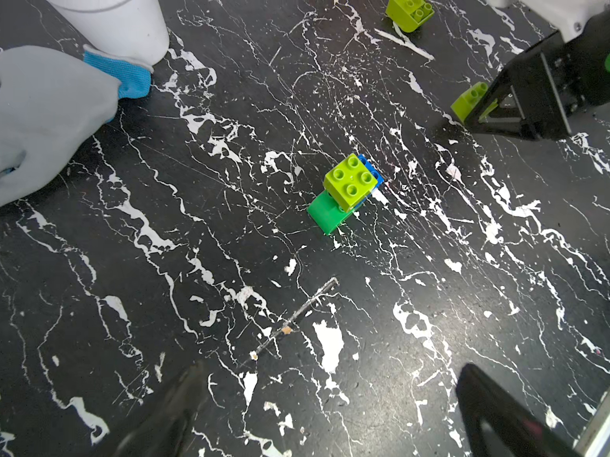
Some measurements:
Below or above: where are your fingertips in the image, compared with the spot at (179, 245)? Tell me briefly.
In the image, the fingertips are below the spot at (179, 245).
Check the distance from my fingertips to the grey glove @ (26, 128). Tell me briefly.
Close to 12.2 inches.
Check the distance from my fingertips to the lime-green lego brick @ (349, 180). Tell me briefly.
Close to 5.8 inches.
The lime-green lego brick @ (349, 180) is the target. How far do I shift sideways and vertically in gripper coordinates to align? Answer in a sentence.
The gripper should go 0.5 inches to the right and 1.0 inches up.
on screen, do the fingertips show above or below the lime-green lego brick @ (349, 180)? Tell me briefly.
The fingertips appear below the lime-green lego brick @ (349, 180) in the shot.
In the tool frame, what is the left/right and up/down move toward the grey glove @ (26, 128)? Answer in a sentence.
To center the grey glove @ (26, 128) on the tool axis, the gripper moves 9.9 inches to the left and 2.4 inches up.
